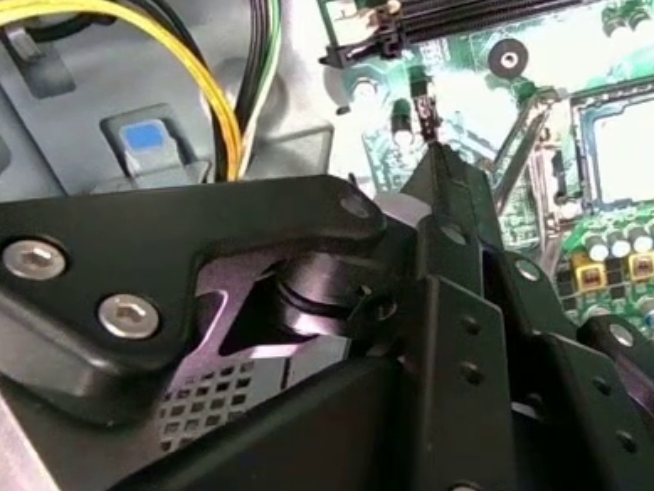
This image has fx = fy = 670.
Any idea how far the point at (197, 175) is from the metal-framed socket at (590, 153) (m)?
0.127 m
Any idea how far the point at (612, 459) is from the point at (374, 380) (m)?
0.031 m
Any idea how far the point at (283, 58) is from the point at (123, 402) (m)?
0.152 m
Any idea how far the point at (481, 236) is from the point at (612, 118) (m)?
0.088 m
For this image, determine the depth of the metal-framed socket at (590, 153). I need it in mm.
201 mm
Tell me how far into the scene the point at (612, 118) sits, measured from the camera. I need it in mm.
192 mm
